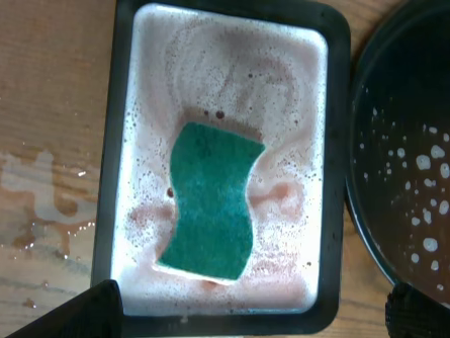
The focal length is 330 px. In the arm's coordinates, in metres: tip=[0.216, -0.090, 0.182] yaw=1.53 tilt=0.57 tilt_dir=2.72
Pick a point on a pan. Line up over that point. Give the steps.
Pan: pixel (335, 182)
Spot straight below the gripper: (203, 237)
Offset right in the image ≈ 0.117 m
Offset up in the image ≈ 0.048 m
Image right, in the arm's axes = (cos(yaw), sin(yaw)) = (cos(1.53), sin(1.53)) = (0.041, 0.999)
Image up, in the arm's axes = (-sin(yaw), cos(yaw)) = (-0.999, 0.041)
Move = offset right × image right + offset up × image up = 0.117 × (0.041, 0.999) + 0.048 × (-0.999, 0.041) = (-0.043, 0.119) m
Goal = tip + move = (0.216, -0.090) + (-0.043, 0.119) = (0.173, 0.029) m
Distance to move = √((-0.043)² + 0.119²) = 0.127 m
Lined up already (within 0.02 m)? 0.127 ≥ 0.02, so no
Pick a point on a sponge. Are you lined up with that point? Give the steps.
Sponge: pixel (212, 202)
Spot straight below the gripper: (203, 237)
Offset right in the image ≈ 0.006 m
Offset up in the image ≈ 0.028 m
Image right, in the arm's axes = (cos(yaw), sin(yaw)) = (cos(1.53), sin(1.53)) = (0.041, 0.999)
Image up, in the arm's axes = (-sin(yaw), cos(yaw)) = (-0.999, 0.041)
Move = offset right × image right + offset up × image up = 0.006 × (0.041, 0.999) + 0.028 × (-0.999, 0.041) = (-0.028, 0.007) m
Goal = tip + move = (0.216, -0.090) + (-0.028, 0.007) = (0.188, -0.083) m
Distance to move = √((-0.028)² + 0.007²) = 0.029 m
Lined up (within 0.02 m)? 0.029 ≥ 0.02, so no
